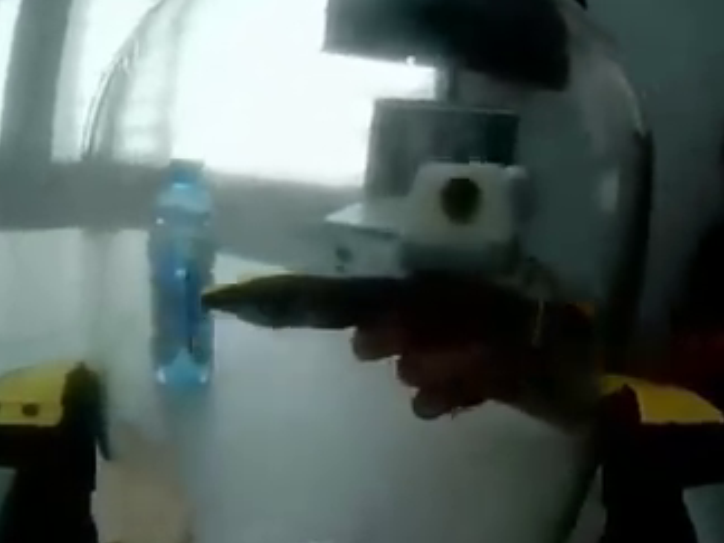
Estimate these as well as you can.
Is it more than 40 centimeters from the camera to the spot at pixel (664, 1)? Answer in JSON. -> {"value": true}
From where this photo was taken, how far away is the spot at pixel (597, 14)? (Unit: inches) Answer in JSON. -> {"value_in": 40.0}
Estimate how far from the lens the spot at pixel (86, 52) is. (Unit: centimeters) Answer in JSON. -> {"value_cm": 178.2}
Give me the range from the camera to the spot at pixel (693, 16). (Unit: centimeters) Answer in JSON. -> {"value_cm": 90.0}
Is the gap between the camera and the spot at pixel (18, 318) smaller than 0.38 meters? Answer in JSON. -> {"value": false}
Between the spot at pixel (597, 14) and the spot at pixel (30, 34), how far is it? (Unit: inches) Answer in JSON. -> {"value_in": 110.2}
